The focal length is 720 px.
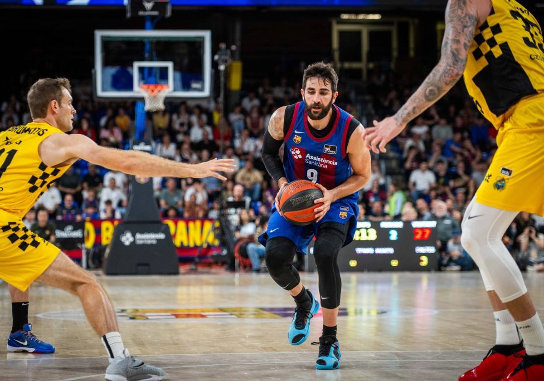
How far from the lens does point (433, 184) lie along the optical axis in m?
18.8

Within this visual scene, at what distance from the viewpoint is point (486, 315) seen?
8062mm

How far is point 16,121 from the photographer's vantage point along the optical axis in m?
20.7

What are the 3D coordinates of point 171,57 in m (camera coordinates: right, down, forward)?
(-2.20, -2.89, 15.82)

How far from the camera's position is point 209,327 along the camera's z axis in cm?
709

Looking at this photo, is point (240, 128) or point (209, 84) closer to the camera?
point (209, 84)

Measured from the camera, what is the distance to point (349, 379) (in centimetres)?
459

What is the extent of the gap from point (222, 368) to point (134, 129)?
1669 centimetres

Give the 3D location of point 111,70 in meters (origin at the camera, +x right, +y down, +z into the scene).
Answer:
(-3.48, -2.61, 15.74)

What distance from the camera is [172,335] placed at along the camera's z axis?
257 inches

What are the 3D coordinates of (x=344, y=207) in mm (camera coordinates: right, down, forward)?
(568, 137, 5695)

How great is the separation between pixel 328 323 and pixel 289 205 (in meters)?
0.91

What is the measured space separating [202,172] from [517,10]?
219cm

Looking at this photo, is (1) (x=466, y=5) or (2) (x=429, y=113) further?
(2) (x=429, y=113)

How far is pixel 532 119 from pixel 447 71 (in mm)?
584

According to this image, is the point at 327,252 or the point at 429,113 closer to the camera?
the point at 327,252

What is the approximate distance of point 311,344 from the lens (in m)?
5.95

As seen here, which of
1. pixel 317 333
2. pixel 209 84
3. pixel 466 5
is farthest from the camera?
pixel 209 84

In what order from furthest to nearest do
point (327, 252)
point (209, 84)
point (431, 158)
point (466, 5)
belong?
point (431, 158) → point (209, 84) → point (327, 252) → point (466, 5)

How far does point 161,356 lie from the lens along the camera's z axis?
5477 millimetres

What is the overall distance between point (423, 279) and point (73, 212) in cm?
856

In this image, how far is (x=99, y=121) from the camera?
70.4ft

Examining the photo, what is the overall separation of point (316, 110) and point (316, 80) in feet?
0.74
